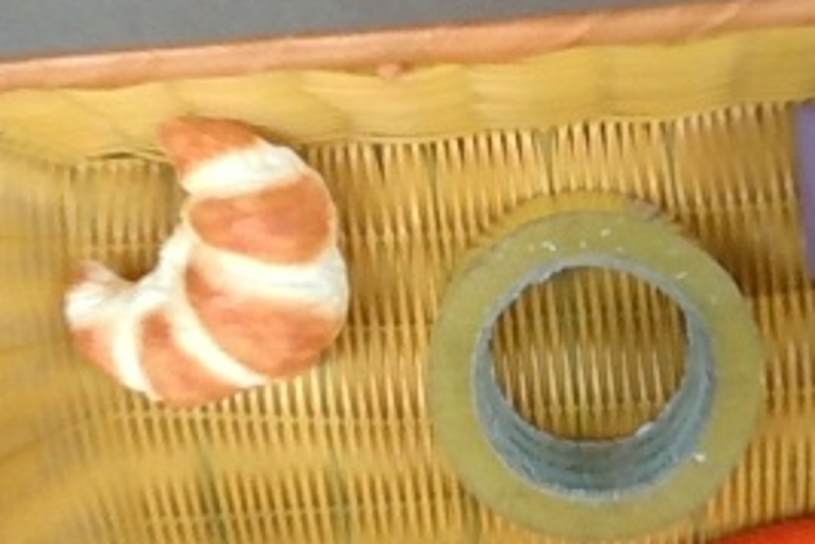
Could you tell me whether the tape would fit into a gap 0.07 m wide? -> nope
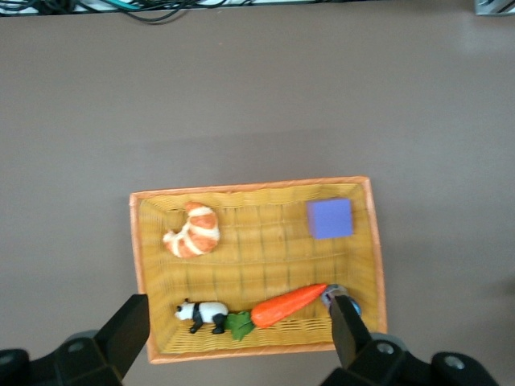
Could you tell me whether the toy carrot would fit into a gap 0.022 m wide? -> nope
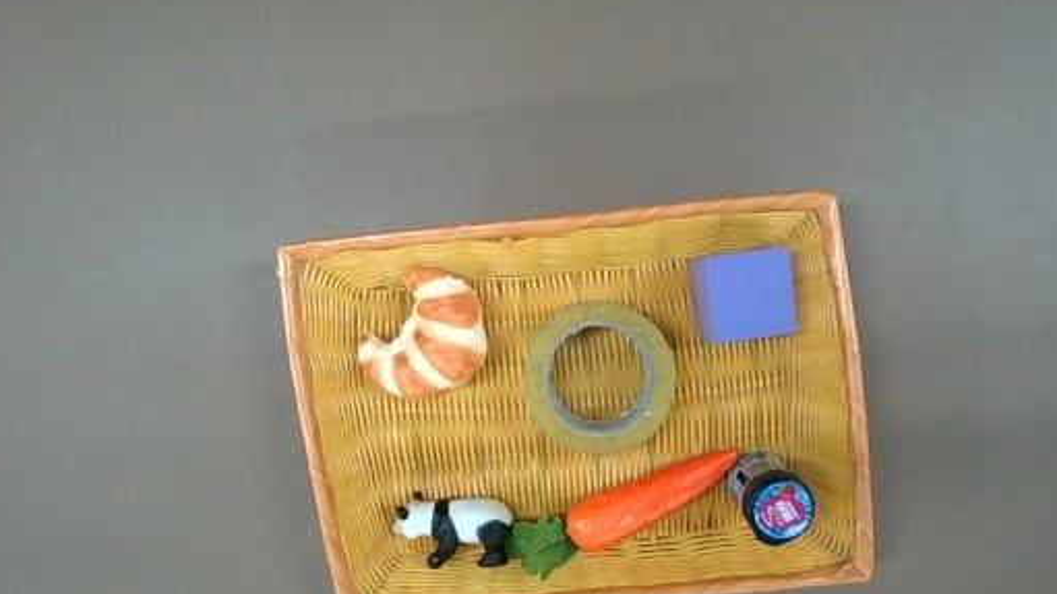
Could you tell me whether the cube would fit into a gap 0.042 m wide? -> nope
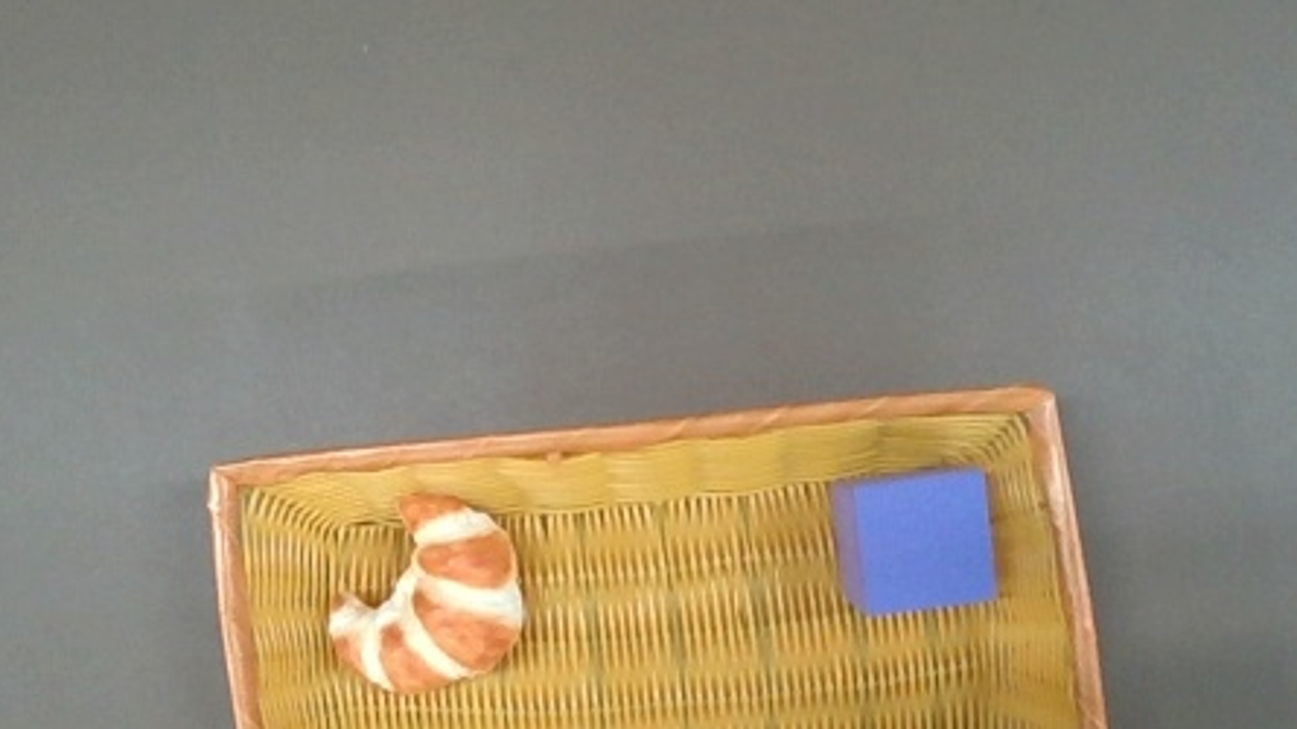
Could you tell me whether the purple cube would fit into a gap 0.13 m wide? -> yep
